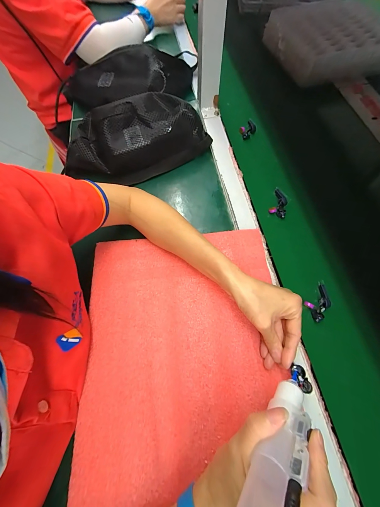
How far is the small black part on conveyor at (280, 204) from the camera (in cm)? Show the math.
Edges: (279, 189), (271, 214)
Actual size ~ 4.7 cm
Size in the image = sqrt((279 - 271)**2 + (214 - 189)**2) = 26 px
Focal length ~ 210 px
Depth = focal length * actual size / size in the image = 210 * 4.7 / 26 = 38.0 cm
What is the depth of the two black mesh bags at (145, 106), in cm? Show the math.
Edges: (69, 141), (212, 141)
Actual size ~ 28.9 cm
Size in the image = 212 - 69 = 143 px
Depth = focal length * actual size / size in the image = 210 * 28.9 / 143 = 42.4 cm
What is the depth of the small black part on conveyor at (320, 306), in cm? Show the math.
Edges: (320, 282), (318, 322)
Actual size ~ 5.8 cm
Size in the image = sqrt((320 - 318)**2 + (322 - 282)**2) = 40 px
Depth = focal length * actual size / size in the image = 210 * 5.8 / 40 = 30.4 cm
